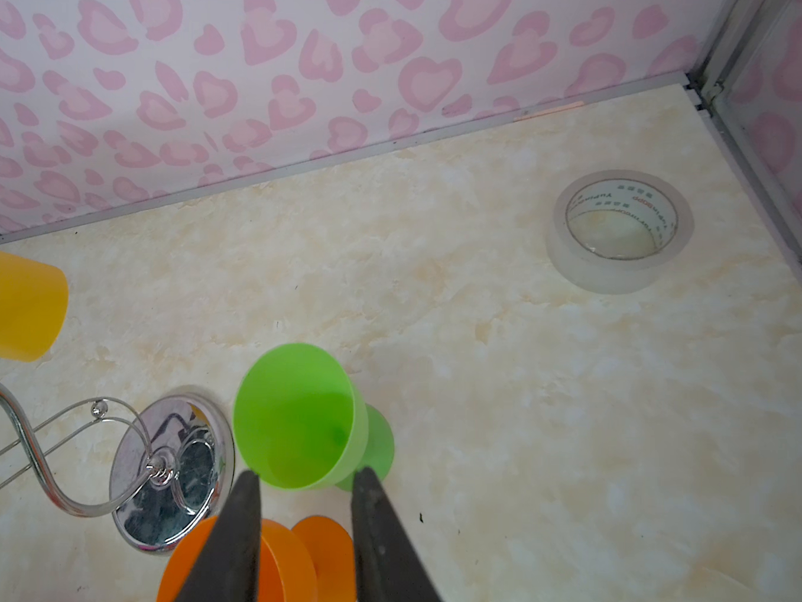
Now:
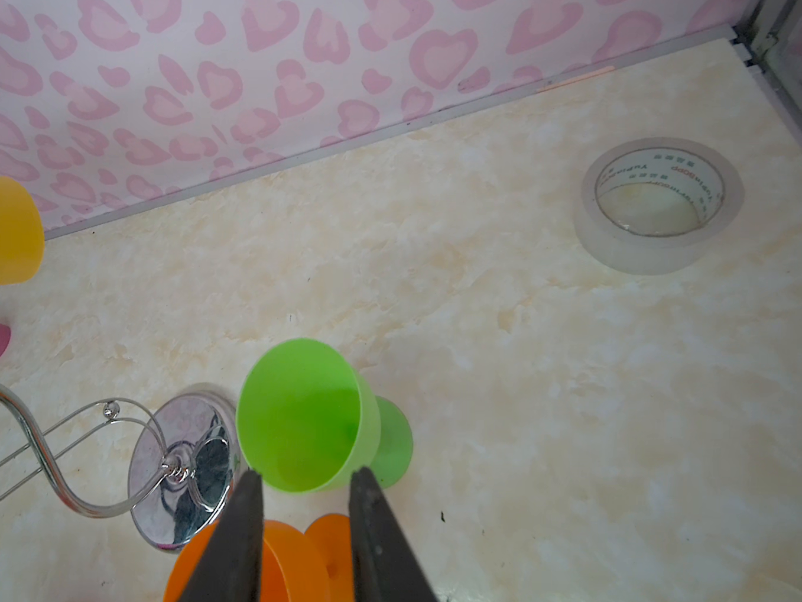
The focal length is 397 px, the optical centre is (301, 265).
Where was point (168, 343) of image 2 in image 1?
[153, 346]
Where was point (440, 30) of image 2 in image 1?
[428, 57]
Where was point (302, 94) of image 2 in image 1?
[295, 108]
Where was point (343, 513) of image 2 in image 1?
[329, 514]
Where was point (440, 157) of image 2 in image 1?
[424, 175]
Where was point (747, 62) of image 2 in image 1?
[697, 106]
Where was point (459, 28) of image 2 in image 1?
[446, 57]
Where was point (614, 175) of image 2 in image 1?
[582, 202]
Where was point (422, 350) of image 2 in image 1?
[405, 359]
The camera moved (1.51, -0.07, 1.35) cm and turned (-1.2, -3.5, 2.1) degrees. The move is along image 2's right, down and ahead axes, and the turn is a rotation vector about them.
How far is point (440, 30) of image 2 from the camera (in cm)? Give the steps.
Same point in image 1: (428, 57)
Lens distortion: small, but non-square pixels can throw off triangulation
Estimated depth ≈ 43.0 cm
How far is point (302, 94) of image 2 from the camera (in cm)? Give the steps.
Same point in image 1: (295, 108)
Lens distortion: small, but non-square pixels can throw off triangulation
Estimated depth ≈ 50.6 cm
